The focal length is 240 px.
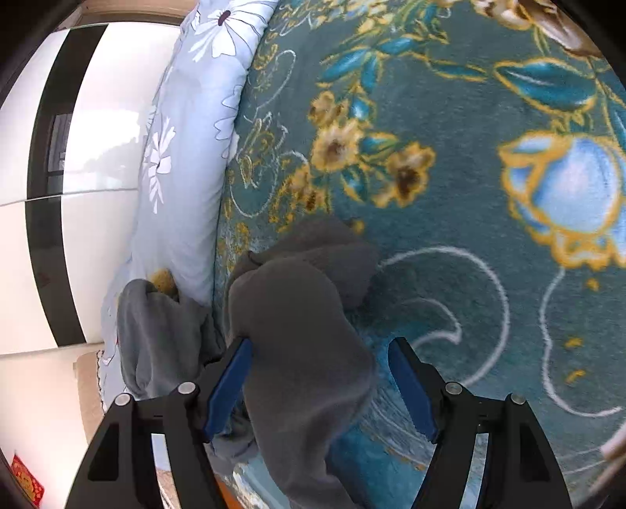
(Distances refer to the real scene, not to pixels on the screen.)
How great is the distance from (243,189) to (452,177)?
0.669 feet

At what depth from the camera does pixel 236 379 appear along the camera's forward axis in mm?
91

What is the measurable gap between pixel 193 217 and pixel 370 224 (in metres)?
0.235

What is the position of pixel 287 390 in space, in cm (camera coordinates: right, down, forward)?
(-1.5, 5.9, 11.2)

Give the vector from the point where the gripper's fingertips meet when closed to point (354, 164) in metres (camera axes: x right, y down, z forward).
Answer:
(0.022, -0.106, 0.011)

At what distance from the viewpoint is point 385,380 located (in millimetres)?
142

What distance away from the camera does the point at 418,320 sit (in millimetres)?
124

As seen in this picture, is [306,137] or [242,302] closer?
[242,302]

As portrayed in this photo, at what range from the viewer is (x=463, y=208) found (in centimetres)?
9.8

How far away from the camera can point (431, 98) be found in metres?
0.095

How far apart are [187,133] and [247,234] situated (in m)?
0.163

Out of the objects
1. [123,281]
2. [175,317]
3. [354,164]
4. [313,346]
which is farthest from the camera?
[123,281]

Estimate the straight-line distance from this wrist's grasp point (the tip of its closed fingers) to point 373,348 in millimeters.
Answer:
41

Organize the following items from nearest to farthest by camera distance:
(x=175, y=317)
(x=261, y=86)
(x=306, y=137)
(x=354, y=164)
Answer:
(x=354, y=164), (x=306, y=137), (x=261, y=86), (x=175, y=317)

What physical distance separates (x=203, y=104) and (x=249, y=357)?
0.280 meters

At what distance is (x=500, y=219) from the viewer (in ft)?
0.281

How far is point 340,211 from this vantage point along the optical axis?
153 mm

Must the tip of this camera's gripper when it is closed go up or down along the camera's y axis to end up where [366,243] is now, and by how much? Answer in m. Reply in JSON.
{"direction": "up", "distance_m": 0.055}

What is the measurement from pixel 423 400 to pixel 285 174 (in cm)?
18.5

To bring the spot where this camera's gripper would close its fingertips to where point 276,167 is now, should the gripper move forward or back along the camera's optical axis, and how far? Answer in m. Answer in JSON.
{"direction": "forward", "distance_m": 0.065}

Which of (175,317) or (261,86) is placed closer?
(261,86)

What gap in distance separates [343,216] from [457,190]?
74 millimetres

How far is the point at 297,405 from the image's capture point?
111 mm

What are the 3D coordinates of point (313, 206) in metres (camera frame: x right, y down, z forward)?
(-0.003, -0.050, 0.170)

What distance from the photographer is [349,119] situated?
13.6 centimetres

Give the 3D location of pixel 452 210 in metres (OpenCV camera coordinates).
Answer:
(0.067, -0.032, 0.103)

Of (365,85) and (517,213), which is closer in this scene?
(517,213)
